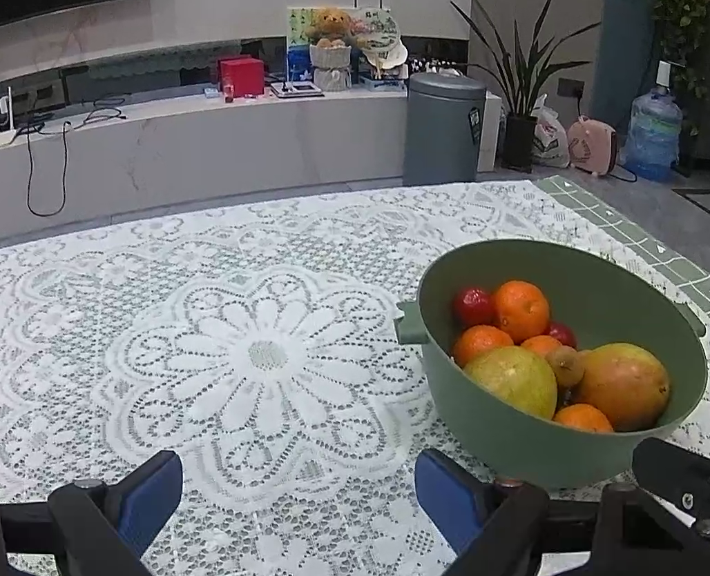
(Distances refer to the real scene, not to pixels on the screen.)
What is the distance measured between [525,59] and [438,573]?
2.060 metres

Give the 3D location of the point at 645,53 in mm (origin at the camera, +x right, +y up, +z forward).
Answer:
(1525, 1236, 2160)

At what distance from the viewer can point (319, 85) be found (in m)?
1.687

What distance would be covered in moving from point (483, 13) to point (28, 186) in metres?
1.782

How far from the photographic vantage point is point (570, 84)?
2.170 meters

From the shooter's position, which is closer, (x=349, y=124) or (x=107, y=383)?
(x=107, y=383)

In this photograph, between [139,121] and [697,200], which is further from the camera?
[697,200]

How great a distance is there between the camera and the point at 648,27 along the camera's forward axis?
208.4cm

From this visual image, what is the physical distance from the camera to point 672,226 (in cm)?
171.5

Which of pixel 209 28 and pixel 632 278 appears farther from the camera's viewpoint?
pixel 209 28

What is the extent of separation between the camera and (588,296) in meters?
0.372

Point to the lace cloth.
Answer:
(254, 359)

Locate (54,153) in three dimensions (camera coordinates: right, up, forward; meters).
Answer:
(-0.890, 0.430, 1.328)

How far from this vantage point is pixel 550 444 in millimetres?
231

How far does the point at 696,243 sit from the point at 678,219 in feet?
0.664

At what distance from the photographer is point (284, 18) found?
1.623 meters

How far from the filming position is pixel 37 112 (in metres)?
1.431

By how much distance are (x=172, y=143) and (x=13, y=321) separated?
1202 mm
